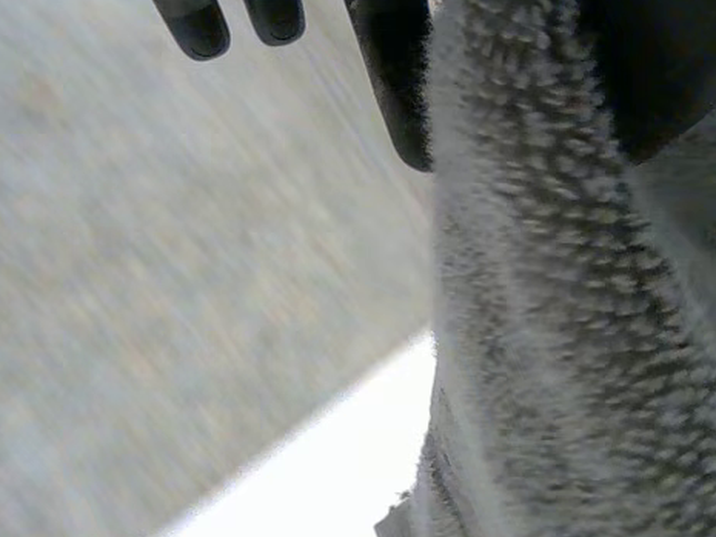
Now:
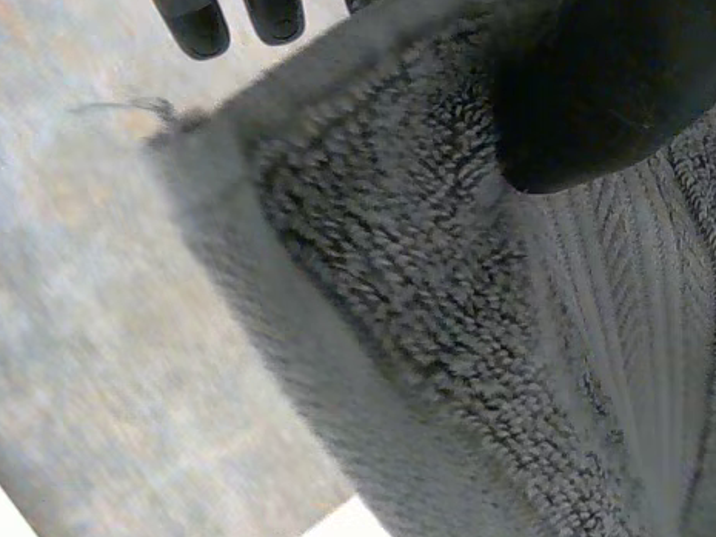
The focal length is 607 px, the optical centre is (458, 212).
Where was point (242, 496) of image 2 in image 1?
[91, 499]
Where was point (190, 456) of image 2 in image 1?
[27, 459]
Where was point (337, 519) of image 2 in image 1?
[198, 517]
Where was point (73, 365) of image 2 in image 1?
out of view
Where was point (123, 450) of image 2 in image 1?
out of view
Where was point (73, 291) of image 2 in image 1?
out of view
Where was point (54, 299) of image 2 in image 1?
out of view
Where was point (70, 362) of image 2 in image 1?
out of view
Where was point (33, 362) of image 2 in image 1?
out of view
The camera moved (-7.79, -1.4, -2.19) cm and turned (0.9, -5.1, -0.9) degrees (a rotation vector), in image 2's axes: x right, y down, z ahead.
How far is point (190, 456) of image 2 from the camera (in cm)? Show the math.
Match in image 1: (27, 459)
Lens distortion: small
With the camera's turn undone = (27, 459) rotated by (-0.9, 5.1, 0.9) degrees = (98, 450)
Parallax in x = 98 − 190 = -92 px
Pixels from centre = 98 − 458 = -360 px
Depth = (focal length × move right − pixels from centre × move ahead) / parallax = (607 × (-7.79) − (-360) × (-2.19)) / (-92) = (-4728.53 − 788.4) / (-92) = -5516.93 / (-92) = 60.0 cm
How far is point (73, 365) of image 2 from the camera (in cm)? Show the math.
Match in image 1: out of view, so can't triangulate
Estimated depth ≈ 56.4 cm
